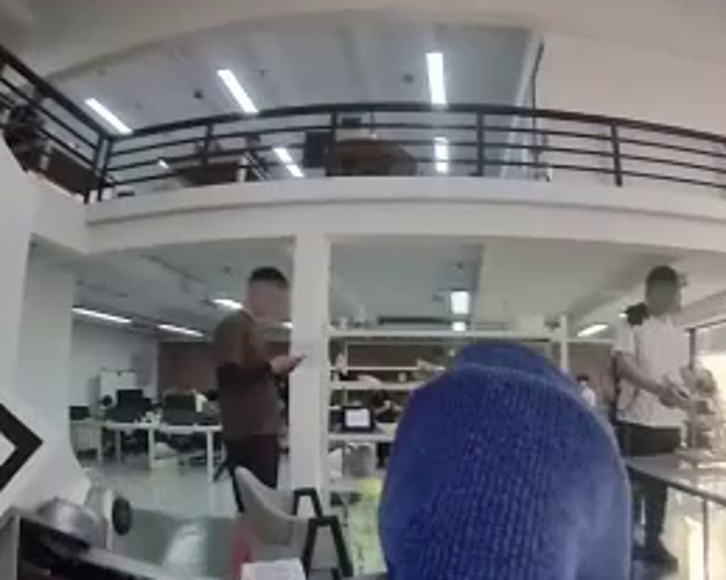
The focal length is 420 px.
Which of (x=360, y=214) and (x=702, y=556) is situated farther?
(x=360, y=214)

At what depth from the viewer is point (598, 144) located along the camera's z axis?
3.672m

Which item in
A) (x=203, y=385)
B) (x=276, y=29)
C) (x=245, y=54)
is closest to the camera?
(x=276, y=29)

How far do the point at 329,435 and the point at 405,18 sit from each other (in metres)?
4.335

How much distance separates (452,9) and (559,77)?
1.339 meters

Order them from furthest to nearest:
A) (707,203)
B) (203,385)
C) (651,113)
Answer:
(203,385) → (651,113) → (707,203)

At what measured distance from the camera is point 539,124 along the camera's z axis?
3.960 metres

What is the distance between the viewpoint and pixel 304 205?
3749 mm

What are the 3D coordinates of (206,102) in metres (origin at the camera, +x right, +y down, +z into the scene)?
(-2.737, -3.188, 7.275)

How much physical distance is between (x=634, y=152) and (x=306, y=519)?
4.170 m

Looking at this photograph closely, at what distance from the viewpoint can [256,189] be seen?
12.574ft

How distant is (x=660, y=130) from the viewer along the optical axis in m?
3.453

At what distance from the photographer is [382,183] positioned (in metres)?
3.564

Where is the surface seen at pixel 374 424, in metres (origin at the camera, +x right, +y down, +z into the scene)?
(0.066, 1.129, 3.490)

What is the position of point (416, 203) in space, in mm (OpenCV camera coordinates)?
(424, -728, 3539)

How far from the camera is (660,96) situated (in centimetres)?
368.0

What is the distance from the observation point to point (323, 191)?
12.031ft

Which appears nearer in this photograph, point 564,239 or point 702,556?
point 702,556

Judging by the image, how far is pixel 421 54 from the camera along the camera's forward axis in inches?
229.24

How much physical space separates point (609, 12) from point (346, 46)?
352.1cm

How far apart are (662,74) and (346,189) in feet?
12.070

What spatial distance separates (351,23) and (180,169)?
7.872 feet

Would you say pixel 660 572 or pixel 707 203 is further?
pixel 707 203
